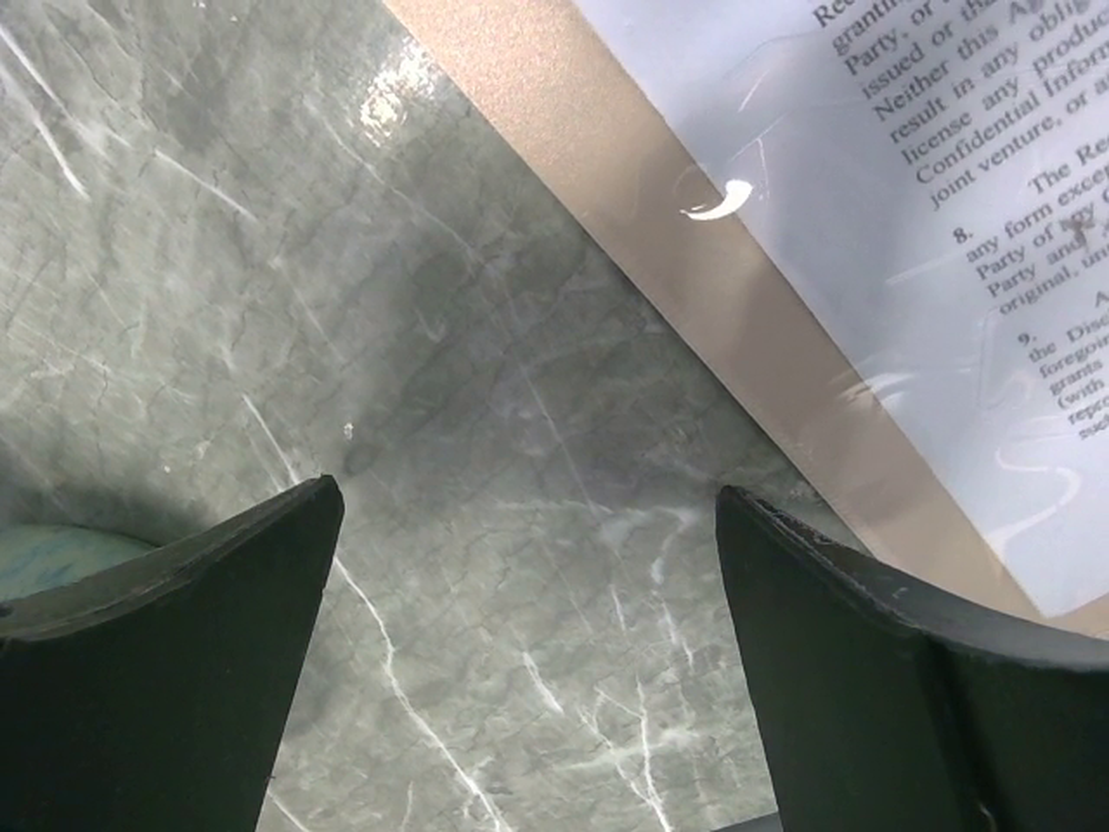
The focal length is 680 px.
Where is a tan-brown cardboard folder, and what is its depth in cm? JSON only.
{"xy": [529, 61], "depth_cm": 10.9}
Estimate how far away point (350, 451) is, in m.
0.157
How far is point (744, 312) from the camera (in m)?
0.127
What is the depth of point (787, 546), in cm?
10.7
